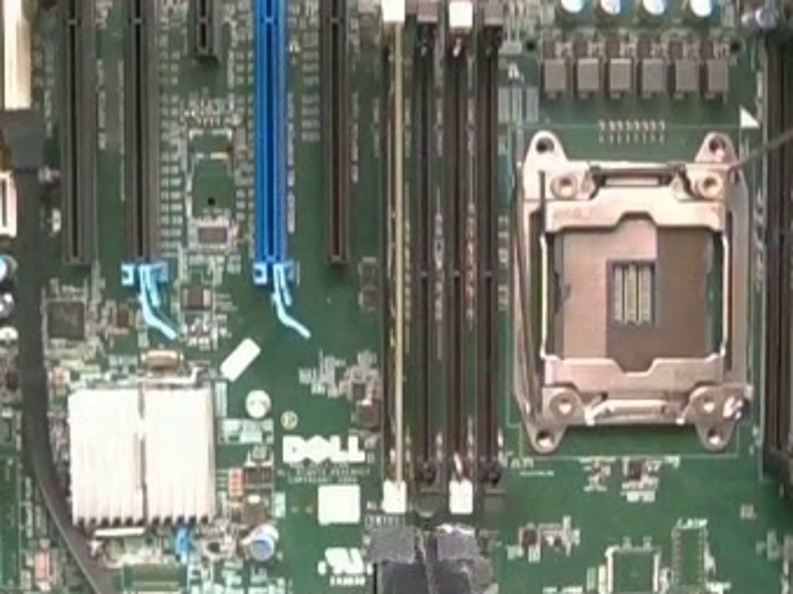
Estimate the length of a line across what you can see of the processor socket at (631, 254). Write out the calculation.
True span ≈ 8.6 cm
Opposite edges: (631, 162), (631, 424)
Span in pixels = 424 - 162 = 262 px
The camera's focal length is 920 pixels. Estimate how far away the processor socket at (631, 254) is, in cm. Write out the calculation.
Depth = focal length · true span / span in pixels = 920 · 8.6 / 262 = 30.2 cm
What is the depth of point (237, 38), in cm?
30.0
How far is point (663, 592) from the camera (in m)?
0.308
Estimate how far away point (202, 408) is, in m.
0.297
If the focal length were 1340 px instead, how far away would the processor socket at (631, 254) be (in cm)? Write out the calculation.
Depth = focal length · true span / span in pixels = 1340 · 8.6 / 262 = 44.0 cm
